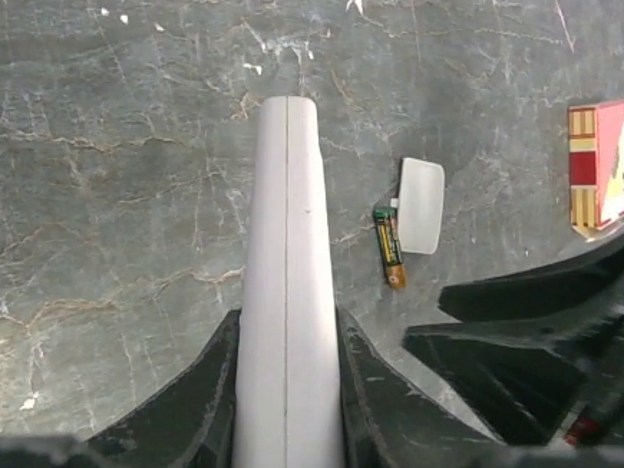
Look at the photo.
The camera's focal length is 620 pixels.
[request] How far does the point at (x=124, y=22) lie from the point of view of this shot (centimeters)?
[reply] 21.2cm
[request] What's the distance from my viewpoint to the point at (x=571, y=53) (centimeters)?
[reply] 46.1cm
[request] 60cm: is the point at (x=408, y=132) farther than that from the camera? (yes/no)
[reply] no
[request] Which is closest to the camera between the point at (x=468, y=289) and the point at (x=155, y=273)?
[reply] the point at (x=155, y=273)
[request] From this vantage point, how far off is the point at (x=428, y=45) (centimeters)?
[reply] 33.6cm
[request] If I drew a straight line from the point at (x=408, y=132) to the point at (x=124, y=22), how long would it be (centimeters)?
[reply] 16.4cm
